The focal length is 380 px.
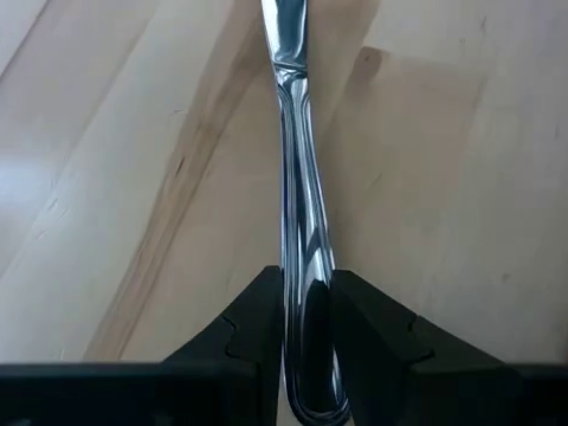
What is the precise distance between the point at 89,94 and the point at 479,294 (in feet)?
0.29

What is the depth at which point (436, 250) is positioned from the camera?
66mm

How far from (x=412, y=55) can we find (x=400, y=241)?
36mm

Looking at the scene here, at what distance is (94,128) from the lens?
0.267ft

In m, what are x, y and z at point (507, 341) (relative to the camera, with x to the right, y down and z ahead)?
(0.036, 0.021, 0.062)

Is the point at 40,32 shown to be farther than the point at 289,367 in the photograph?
Yes

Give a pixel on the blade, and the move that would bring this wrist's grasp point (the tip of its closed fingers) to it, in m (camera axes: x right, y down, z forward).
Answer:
[283,30], offset (-0.007, -0.056, -0.033)

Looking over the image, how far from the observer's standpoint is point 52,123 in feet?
0.27

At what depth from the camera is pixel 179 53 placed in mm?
81

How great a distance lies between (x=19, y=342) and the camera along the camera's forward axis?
74 millimetres

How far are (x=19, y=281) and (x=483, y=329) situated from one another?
89 mm

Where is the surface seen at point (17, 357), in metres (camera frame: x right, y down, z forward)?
(-0.052, 0.028, 0.071)

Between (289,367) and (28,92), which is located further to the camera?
(28,92)

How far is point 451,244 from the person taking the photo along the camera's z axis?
0.216ft

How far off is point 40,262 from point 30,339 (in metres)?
0.01

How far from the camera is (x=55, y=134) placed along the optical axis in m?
0.08

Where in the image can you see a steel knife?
[292, 178]

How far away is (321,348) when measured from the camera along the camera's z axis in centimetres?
6.3
